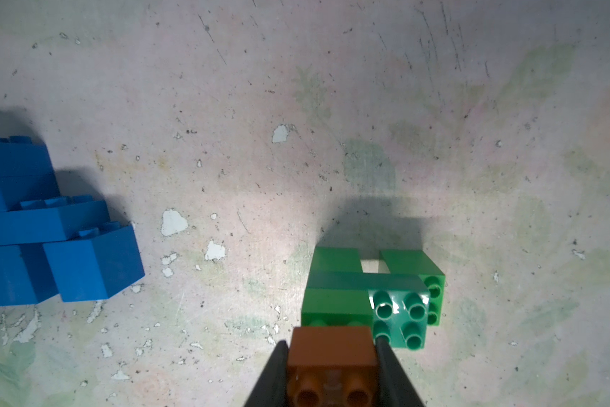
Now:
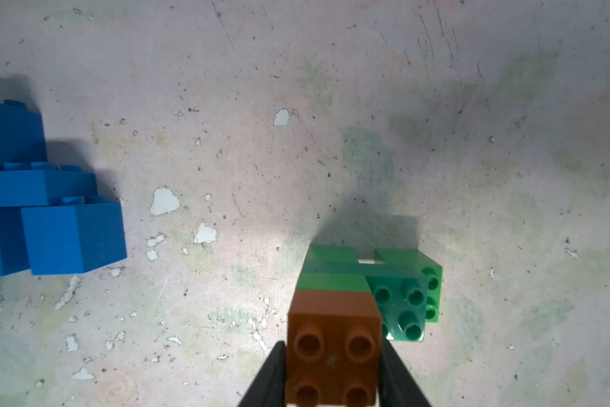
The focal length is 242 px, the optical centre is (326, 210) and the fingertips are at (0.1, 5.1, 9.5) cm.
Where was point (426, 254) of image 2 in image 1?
[431, 259]
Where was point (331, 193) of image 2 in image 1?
[334, 206]
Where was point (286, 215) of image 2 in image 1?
[291, 230]
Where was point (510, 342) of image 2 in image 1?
[512, 339]
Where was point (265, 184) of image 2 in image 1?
[268, 201]
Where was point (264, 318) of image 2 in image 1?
[277, 324]
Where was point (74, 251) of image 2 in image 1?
[96, 279]
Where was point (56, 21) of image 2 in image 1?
[44, 49]
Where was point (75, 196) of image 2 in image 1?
[90, 229]
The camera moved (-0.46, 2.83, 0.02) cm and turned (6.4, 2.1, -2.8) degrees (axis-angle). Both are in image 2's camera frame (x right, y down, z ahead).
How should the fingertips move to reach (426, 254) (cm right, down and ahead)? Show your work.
Same point in image 1: (431, 259)
Lens distortion: small
Without the rotation = (431, 259) rotated by (-6.4, -2.1, 2.8) degrees = (420, 292)
Shift in y = 292 - 254 = 38 px
Pixels from centre = 292 - 210 = 82 px
Depth = (focal length × move down - pixels from centre × move ahead) / shift = (242 × 2.83 - 82 × 0.02) / 38 = (684.86 - 1.64) / 38 = 683.22 / 38 = 18.0 cm
Right of the camera ≈ 7.5 cm
Down from the camera ≈ 3.0 cm
From the fingertips = (right, down, depth) - fingertips = (7.5, 3.0, 18.0) - (0.1, 5.1, 9.5) = (7.4, -2.1, 8.5) cm
Between the fingers? no
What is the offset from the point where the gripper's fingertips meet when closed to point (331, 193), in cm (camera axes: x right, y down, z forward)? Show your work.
Same point in image 1: (334, 206)
Lens distortion: small
Without the rotation = (334, 206) rotated by (-6.4, -2.1, 2.8) degrees = (325, 233)
Shift in y = 233 - 193 = 40 px
Pixels from centre = 233 - 210 = 23 px
Depth = (focal length × move down - pixels from centre × move ahead) / shift = (242 × 2.83 - 23 × 0.02) / 40 = (684.86 - 0.46) / 40 = 684.4 / 40 = 17.1 cm
Right of the camera = (x - centre x) × depth / focal length = (331 - 326) × 17.1 / 242 = 0.4 cm
Down from the camera = (y - centre y) × depth / focal length = (193 - 210) × 17.1 / 242 = -1.2 cm
From the fingertips = (right, down, depth) - fingertips = (0.4, -1.2, 17.1) - (0.1, 5.1, 9.5) = (0.3, -6.3, 7.6) cm
Between the fingers? no
